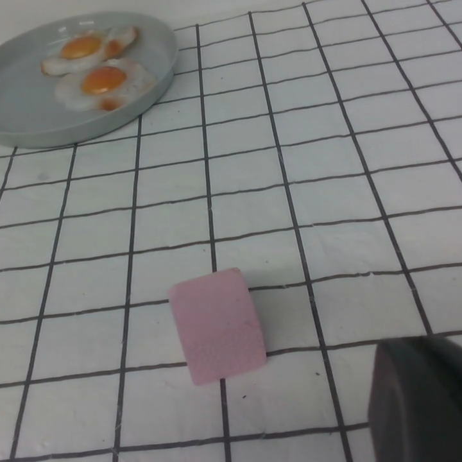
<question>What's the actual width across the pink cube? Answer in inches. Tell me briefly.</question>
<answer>The pink cube is approximately 1.4 in in width.</answer>
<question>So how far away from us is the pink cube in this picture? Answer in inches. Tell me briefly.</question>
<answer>The z-distance from the camera to the pink cube is 9.8 in.</answer>
